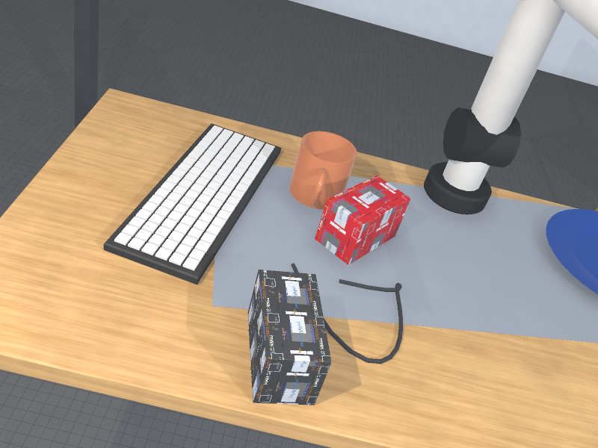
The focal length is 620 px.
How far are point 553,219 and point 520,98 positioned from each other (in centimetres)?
24.4

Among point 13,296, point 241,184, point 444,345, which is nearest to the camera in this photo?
point 13,296

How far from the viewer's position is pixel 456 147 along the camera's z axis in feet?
3.239

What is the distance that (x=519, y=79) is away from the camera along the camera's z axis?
91.1cm

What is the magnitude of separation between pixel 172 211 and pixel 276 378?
317 mm

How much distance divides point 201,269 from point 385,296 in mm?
252

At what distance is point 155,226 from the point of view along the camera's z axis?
825mm

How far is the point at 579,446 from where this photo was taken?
0.719 m

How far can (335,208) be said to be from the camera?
0.854m

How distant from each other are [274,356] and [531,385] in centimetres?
35.8

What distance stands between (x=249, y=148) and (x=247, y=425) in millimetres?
499

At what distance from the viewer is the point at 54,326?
2.255ft

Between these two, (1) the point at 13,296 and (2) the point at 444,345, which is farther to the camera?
(2) the point at 444,345

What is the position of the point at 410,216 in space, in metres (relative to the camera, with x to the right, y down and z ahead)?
(0.182, -0.012, 1.003)

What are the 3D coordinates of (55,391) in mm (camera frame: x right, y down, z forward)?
(-602, 416, 1529)

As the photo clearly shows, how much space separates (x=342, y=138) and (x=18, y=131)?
5.785 feet

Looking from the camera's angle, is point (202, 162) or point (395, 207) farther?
point (202, 162)

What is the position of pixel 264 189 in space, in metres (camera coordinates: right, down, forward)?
(-0.055, -0.055, 0.973)

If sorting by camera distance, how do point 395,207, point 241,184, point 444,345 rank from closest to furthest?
point 444,345
point 395,207
point 241,184

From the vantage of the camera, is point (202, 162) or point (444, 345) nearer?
point (444, 345)

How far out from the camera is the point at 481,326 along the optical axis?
2.754ft

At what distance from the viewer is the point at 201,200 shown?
2.920ft

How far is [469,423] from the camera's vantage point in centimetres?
71.0
